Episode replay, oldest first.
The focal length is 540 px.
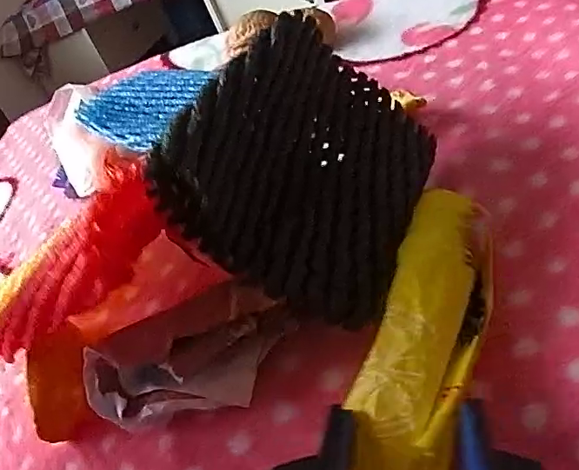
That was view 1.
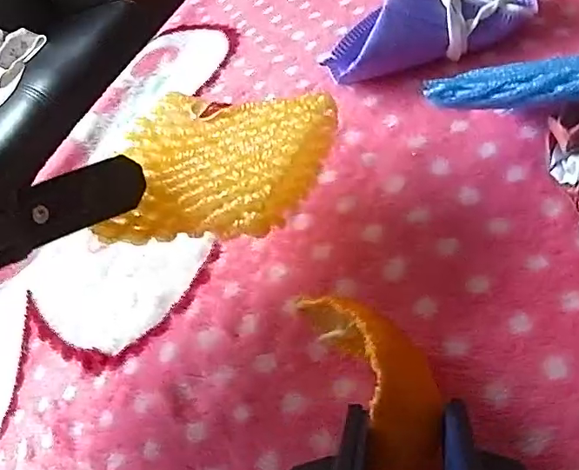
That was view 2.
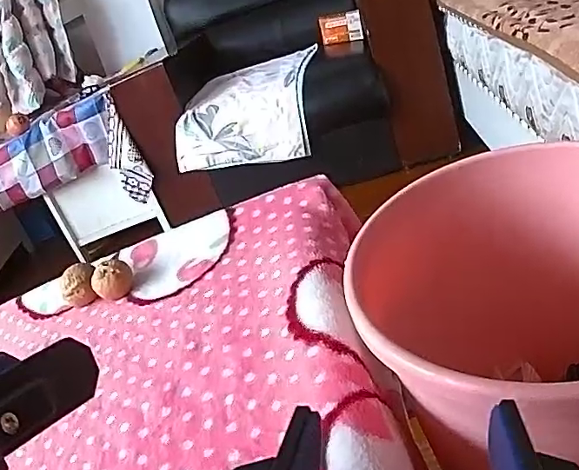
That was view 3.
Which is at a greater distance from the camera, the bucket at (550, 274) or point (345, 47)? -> point (345, 47)
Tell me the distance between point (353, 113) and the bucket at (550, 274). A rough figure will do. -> 112 cm
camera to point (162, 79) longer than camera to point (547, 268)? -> yes
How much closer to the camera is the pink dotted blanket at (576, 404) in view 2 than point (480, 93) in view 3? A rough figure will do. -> 107 cm
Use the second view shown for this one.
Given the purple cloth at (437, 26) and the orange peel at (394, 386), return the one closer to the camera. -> the orange peel
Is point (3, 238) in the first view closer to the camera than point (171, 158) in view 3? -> yes
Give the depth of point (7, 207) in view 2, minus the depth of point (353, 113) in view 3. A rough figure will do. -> -128 cm
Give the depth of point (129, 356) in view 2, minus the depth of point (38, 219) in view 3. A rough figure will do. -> -202 cm
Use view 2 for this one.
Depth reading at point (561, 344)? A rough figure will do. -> 13 cm
